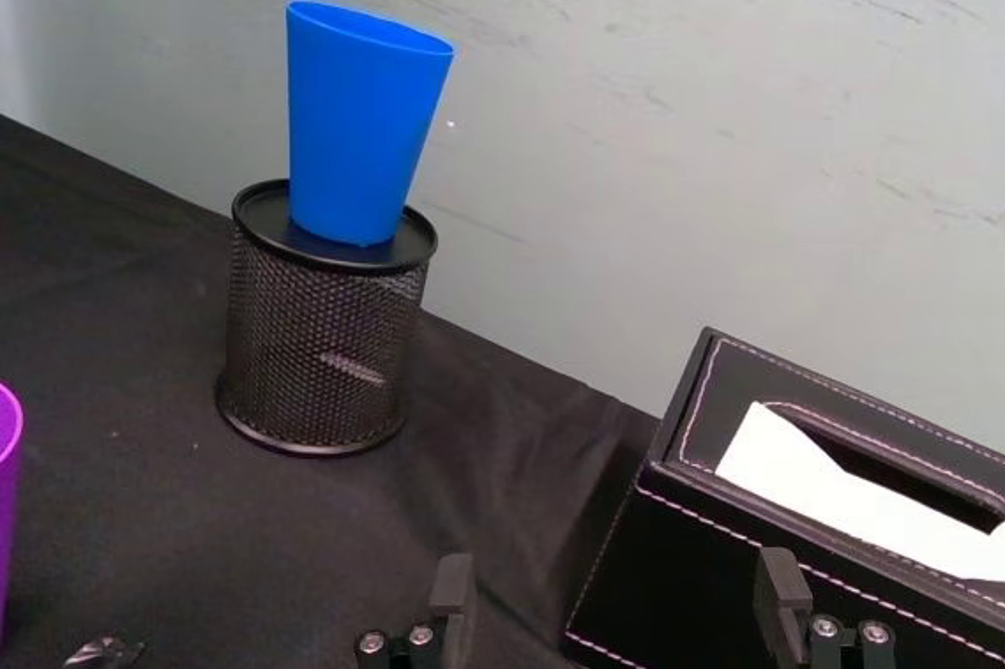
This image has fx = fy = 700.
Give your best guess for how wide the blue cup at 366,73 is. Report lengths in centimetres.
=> 5 centimetres
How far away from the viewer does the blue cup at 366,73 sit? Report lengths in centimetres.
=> Approximately 24 centimetres.
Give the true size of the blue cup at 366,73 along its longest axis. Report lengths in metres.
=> 0.09 metres.
